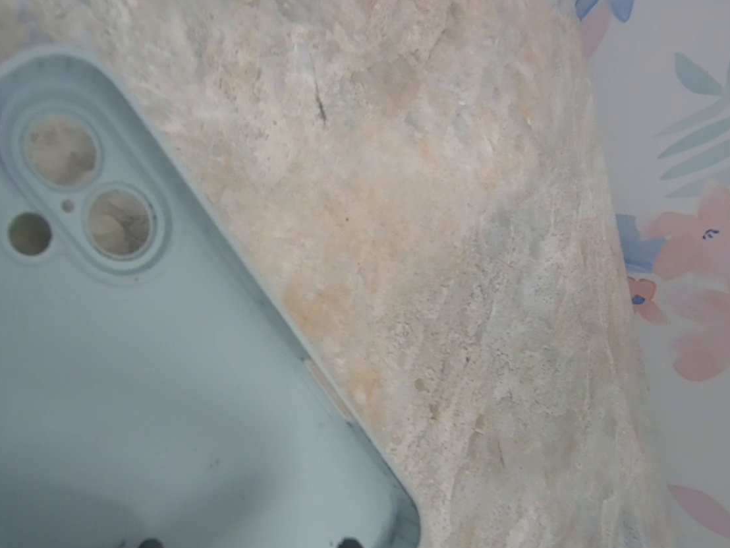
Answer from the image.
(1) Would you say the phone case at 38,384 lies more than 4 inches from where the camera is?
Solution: No.
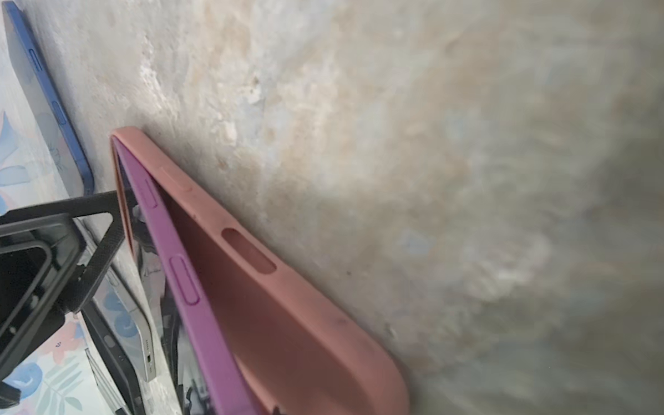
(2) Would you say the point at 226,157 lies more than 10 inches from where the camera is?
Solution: No.
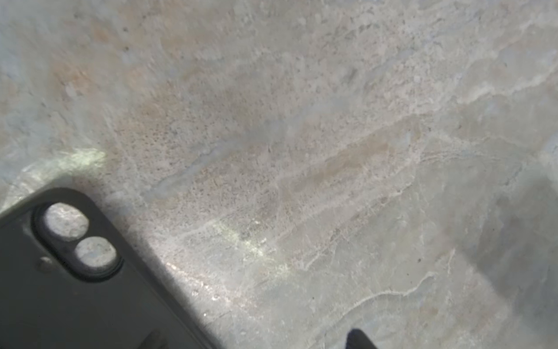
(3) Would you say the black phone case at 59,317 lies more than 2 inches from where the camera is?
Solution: Yes.
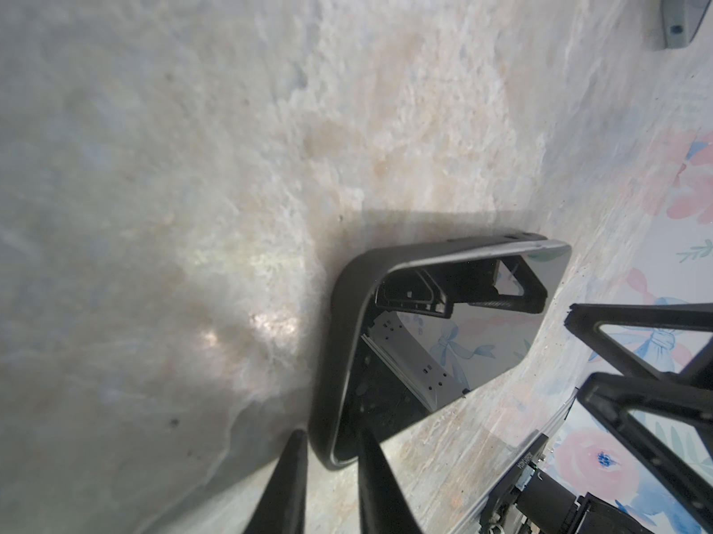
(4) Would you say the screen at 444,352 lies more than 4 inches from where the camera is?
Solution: Yes.
